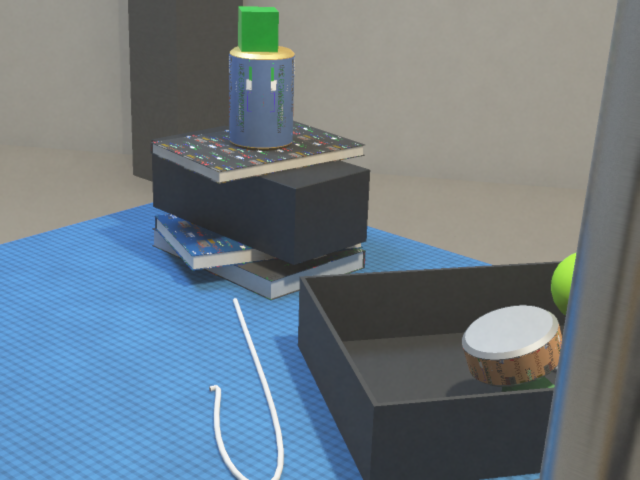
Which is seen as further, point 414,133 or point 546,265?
point 414,133

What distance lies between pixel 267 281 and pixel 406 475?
38.4 centimetres

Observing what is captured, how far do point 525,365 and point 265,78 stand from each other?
46.6 centimetres

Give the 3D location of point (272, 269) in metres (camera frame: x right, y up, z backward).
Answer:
(-0.053, -0.033, -1.168)

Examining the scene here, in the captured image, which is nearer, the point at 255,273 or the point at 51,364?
the point at 51,364

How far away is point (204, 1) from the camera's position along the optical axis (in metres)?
3.644

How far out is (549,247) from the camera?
3.350 metres

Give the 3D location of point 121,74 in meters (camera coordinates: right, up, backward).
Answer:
(-0.785, 0.655, -4.104)

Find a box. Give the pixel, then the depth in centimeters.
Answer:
(271, 205), 113.8 centimeters

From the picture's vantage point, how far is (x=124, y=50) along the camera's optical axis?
4.069 m

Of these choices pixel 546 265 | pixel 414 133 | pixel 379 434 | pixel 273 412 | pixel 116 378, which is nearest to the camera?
pixel 379 434

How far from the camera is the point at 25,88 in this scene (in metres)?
4.188

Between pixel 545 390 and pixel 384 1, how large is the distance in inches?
125.89

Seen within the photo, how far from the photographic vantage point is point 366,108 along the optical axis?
3994 millimetres

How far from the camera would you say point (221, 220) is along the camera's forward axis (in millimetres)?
1208

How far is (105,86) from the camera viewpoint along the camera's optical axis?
4.132m

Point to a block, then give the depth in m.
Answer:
(258, 29), 1.156 m

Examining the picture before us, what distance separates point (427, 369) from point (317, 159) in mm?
311

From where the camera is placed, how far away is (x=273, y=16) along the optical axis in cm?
115.4
